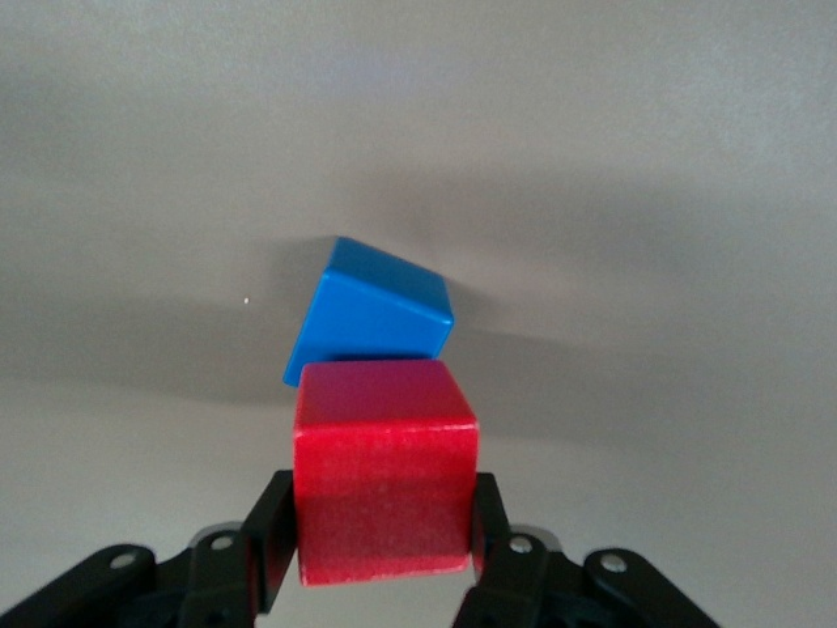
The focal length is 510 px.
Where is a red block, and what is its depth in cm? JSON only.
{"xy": [385, 428], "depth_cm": 13.5}
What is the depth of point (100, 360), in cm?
22.4
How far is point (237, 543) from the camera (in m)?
0.115
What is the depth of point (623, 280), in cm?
22.3
